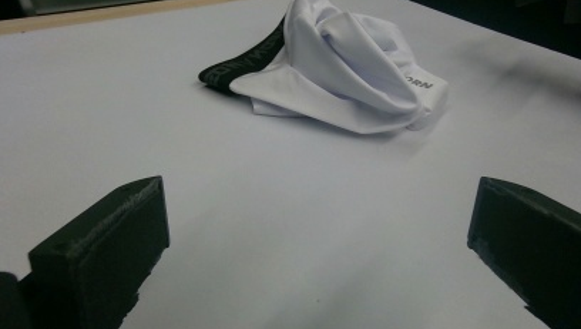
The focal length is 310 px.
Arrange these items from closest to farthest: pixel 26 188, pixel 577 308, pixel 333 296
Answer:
pixel 577 308
pixel 333 296
pixel 26 188

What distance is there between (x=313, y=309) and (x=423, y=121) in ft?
0.658

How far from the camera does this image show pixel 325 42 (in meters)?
0.242

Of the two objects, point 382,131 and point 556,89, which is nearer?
point 382,131

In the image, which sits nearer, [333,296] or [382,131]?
[333,296]

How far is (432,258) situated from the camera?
0.180 m

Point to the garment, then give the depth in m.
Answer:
(345,63), 0.239 m

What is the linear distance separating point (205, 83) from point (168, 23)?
165mm

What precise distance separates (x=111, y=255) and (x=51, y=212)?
0.475 ft

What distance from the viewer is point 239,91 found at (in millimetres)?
259

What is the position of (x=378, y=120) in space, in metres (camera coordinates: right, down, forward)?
(0.071, -0.036, 0.250)

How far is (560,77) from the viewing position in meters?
0.409

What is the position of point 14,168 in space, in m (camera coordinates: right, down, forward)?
(-0.171, 0.003, 0.188)

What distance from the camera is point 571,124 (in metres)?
0.321

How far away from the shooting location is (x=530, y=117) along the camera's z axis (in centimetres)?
32.2

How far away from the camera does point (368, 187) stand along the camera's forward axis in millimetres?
216

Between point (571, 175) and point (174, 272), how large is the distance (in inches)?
12.35

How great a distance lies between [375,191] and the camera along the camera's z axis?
0.214m
